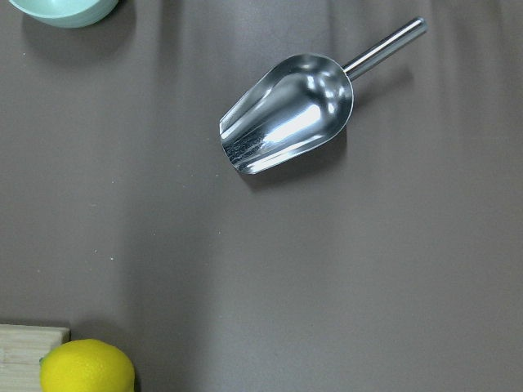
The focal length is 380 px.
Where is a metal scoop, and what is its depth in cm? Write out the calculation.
Position in the image: (298, 106)
Edge pixels: (222, 146), (392, 53)
Apparent size = sqrt((392 - 222)^2 + (146 - 53)^2) = 194 px
True size ≈ 19.8 cm
Depth = focal length * true size / apparent size = 380 * 19.8 / 194 = 38.8 cm
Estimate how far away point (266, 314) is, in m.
0.39
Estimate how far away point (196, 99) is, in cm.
42.6
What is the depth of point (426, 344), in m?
0.39
